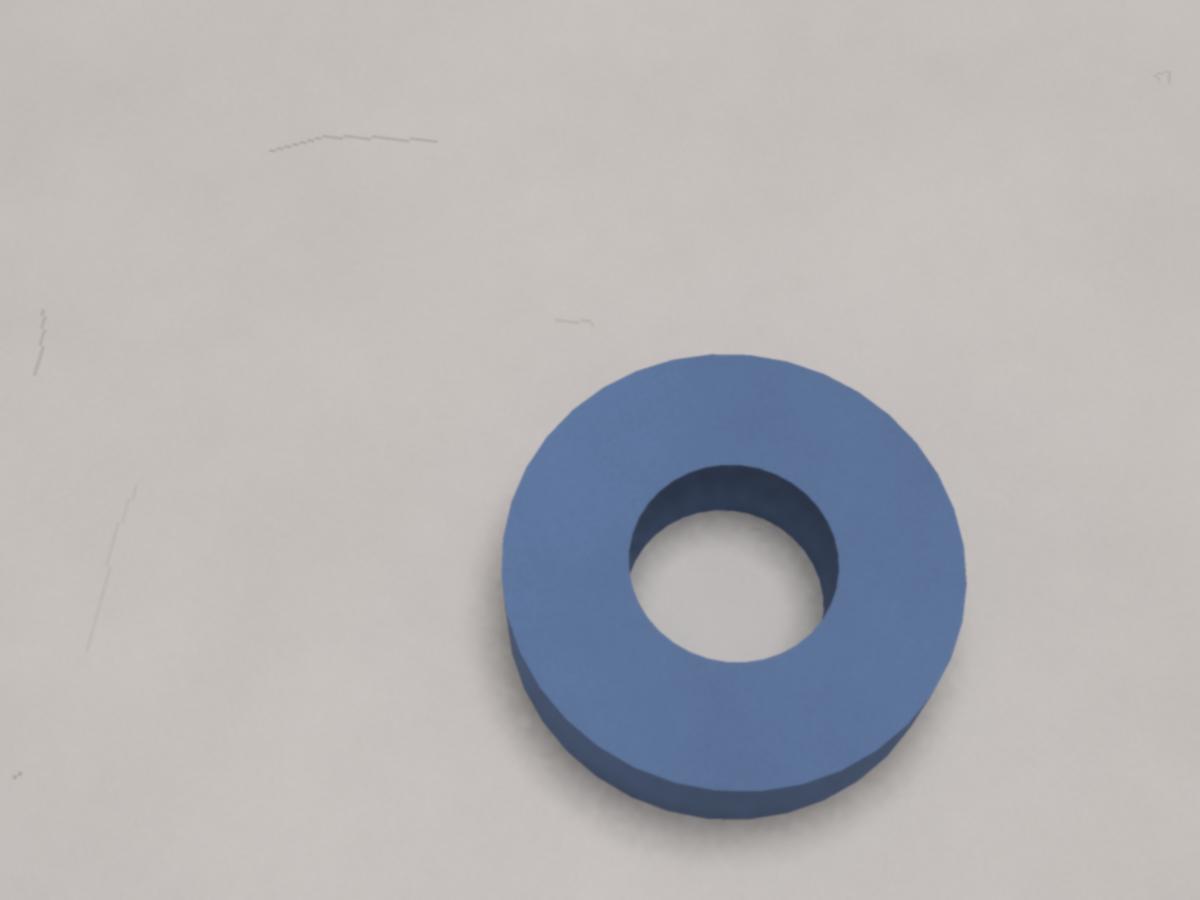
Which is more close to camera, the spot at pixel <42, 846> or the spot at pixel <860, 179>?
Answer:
spot at pixel <42, 846>
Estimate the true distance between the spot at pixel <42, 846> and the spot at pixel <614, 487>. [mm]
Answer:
103
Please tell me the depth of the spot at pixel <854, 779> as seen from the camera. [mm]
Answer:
270
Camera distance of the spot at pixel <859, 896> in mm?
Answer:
267
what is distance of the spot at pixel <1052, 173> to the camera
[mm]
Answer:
319
